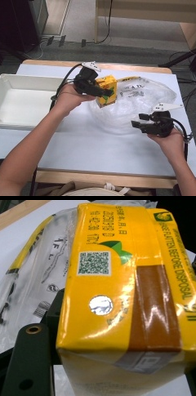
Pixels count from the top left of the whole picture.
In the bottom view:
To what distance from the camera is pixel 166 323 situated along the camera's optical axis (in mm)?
62

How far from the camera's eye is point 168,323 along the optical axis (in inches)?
2.43

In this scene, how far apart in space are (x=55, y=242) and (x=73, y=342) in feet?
0.95

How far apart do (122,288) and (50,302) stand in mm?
214

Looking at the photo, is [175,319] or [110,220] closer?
[175,319]

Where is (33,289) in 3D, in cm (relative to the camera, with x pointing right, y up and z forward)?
(-9.9, 1.3, 26.6)

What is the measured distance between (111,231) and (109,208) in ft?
0.06

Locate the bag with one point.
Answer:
(30, 286)

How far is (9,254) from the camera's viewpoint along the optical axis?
301mm

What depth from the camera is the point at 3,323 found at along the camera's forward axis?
0.18m

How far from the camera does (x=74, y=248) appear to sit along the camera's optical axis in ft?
0.26

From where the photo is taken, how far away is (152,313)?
0.06m

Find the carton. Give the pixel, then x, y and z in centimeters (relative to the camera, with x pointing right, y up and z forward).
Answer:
(132,301), at (1.3, -0.1, 6.6)

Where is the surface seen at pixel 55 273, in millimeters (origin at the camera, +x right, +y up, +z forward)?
(-71, 40, 292)

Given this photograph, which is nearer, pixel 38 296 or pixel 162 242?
pixel 162 242

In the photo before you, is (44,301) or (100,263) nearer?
(100,263)

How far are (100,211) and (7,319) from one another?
0.482ft

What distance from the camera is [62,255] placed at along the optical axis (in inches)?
12.00

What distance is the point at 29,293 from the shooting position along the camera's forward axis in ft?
0.86
